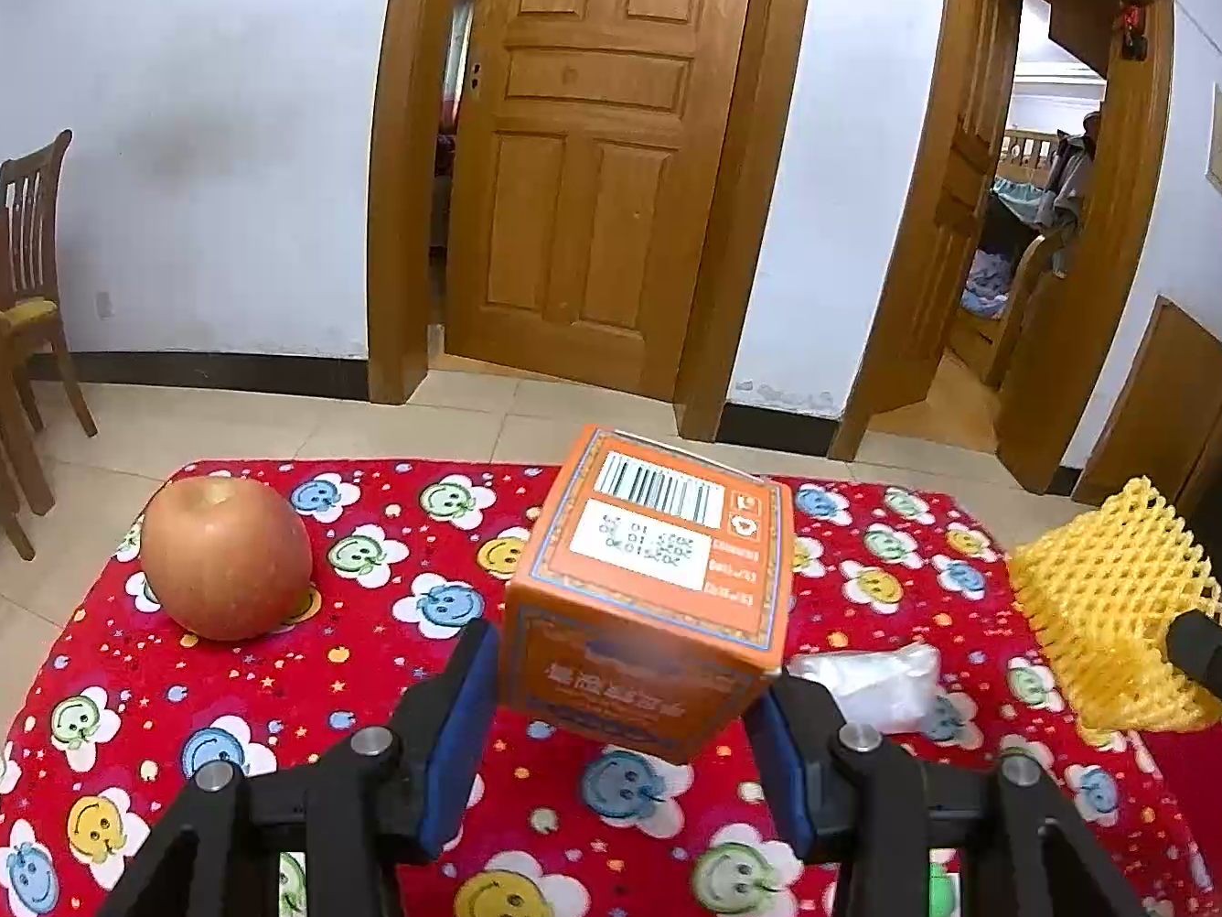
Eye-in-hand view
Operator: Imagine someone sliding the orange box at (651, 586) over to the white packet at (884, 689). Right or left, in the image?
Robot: right
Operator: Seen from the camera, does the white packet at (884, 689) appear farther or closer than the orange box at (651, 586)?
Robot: farther
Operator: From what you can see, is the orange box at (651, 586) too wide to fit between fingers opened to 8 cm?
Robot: no
